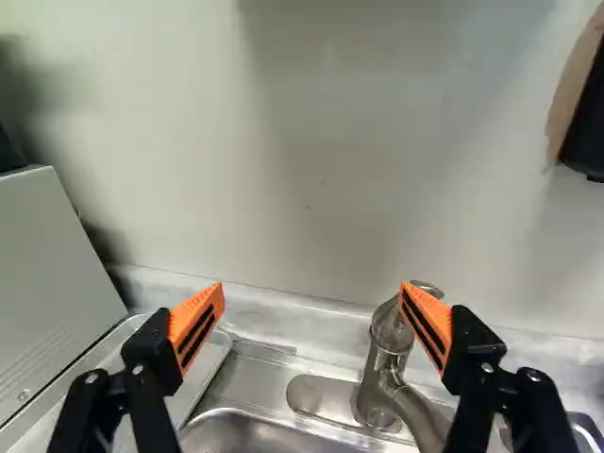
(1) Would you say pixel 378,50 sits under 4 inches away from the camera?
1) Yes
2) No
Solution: 2) No
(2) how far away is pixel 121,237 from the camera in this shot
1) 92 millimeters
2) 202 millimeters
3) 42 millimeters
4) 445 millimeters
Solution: 4) 445 millimeters
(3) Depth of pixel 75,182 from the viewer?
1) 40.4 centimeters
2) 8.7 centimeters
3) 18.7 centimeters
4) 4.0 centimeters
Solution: 1) 40.4 centimeters
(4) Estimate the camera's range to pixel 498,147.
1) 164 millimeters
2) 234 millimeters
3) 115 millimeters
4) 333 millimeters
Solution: 2) 234 millimeters
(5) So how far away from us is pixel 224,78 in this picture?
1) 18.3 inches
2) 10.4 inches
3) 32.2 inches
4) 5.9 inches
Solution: 2) 10.4 inches
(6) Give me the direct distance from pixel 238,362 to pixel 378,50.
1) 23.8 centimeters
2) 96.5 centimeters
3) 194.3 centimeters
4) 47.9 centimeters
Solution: 4) 47.9 centimeters
